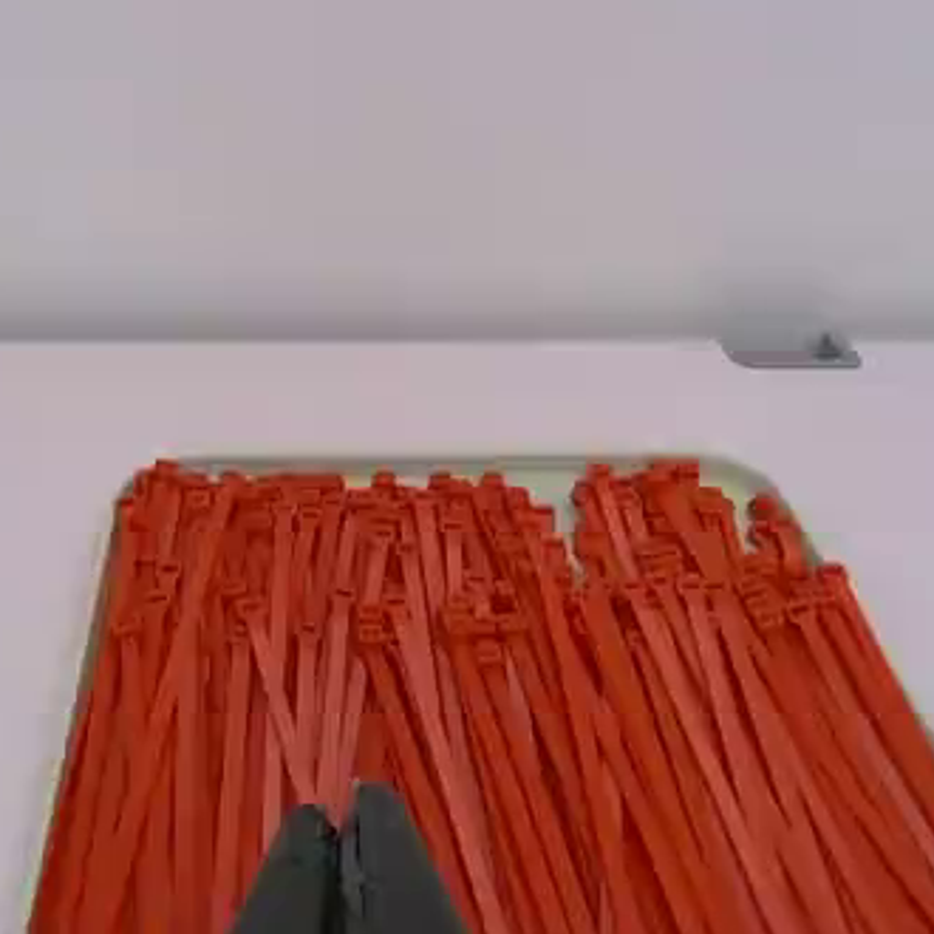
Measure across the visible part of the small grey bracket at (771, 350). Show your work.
True span ≈ 6.6 cm
Edge pixels: (725, 350), (856, 350)
Apparent span = 856 - 725 = 131 px
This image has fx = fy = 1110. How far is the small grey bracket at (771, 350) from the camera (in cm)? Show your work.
Depth = focal length × true span / apparent span = 1110 × 6.6 / 131 = 55.9 cm
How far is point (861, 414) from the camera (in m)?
0.515
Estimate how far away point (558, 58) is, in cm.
52.1
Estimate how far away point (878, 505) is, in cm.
45.4
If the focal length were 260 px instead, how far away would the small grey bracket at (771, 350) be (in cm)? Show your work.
Depth = focal length × true span / apparent span = 260 × 6.6 / 131 = 13.1 cm
